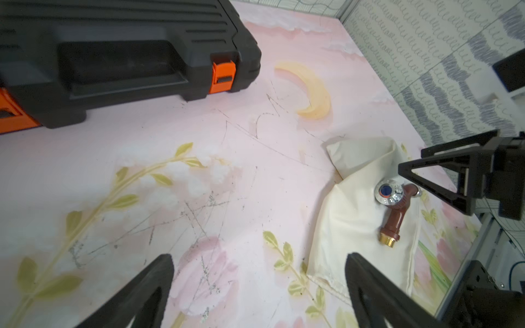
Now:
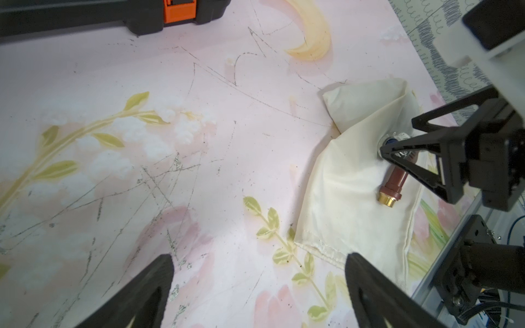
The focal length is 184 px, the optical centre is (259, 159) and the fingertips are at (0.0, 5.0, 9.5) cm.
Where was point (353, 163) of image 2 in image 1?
[354, 205]
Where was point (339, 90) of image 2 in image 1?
[339, 144]
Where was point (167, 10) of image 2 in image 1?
[212, 86]
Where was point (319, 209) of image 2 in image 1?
[327, 244]
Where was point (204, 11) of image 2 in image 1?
[237, 85]
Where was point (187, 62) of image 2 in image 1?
[221, 120]
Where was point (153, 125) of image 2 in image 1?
[195, 168]
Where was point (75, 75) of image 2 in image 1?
[142, 129]
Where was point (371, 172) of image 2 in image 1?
[371, 214]
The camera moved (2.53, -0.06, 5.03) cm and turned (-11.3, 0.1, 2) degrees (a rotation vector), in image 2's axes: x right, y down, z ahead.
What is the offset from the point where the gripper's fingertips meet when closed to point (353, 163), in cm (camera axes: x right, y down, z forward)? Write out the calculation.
Match in image 1: (354, 205)
Lens distortion: small
Corrected for the turn = (354, 205) rotated by (11.3, -0.1, -2) degrees = (352, 165)
Parallax in y = 165 − 163 = 2 px, too small to triangulate
Depth ≈ 26.9 cm
Right of the camera = (x − centre x) × depth ÷ focal length = (353 − 259) × 26.9 ÷ 184 = 13.7 cm
Down from the camera = (y − centre y) × depth ÷ focal length = (163 − 159) × 26.9 ÷ 184 = 0.6 cm
From the fingertips = (right, down, depth) − fingertips = (13.7, 0.6, 26.9) − (0.0, 5.0, 9.5) = (13.7, -4.4, 17.4) cm
Between the fingers? no
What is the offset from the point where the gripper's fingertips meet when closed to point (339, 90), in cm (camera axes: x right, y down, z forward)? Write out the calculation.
Match in image 1: (339, 144)
Lens distortion: small, but non-square pixels can throw off triangulation
Depth ≈ 27.9 cm
Right of the camera ≈ 12.1 cm
Down from the camera ≈ -9.8 cm
From the fingertips = (right, down, depth) − fingertips = (12.1, -9.8, 27.9) − (0.0, 5.0, 9.5) = (12.1, -14.8, 18.4) cm
Between the fingers? no
